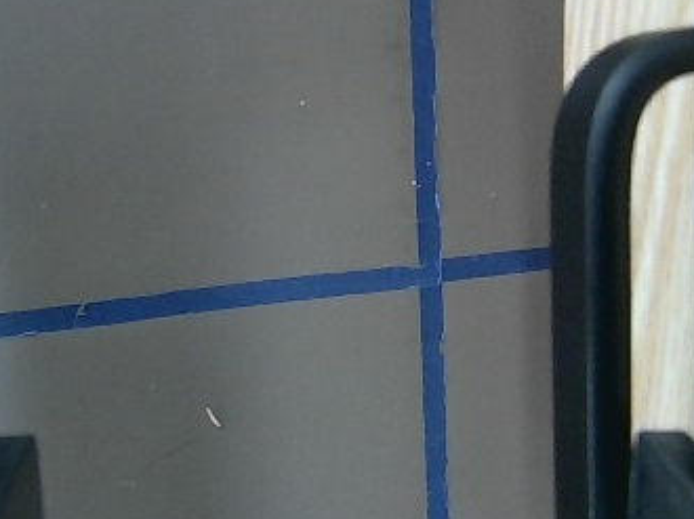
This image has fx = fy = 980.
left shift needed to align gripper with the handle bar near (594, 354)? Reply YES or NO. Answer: NO.
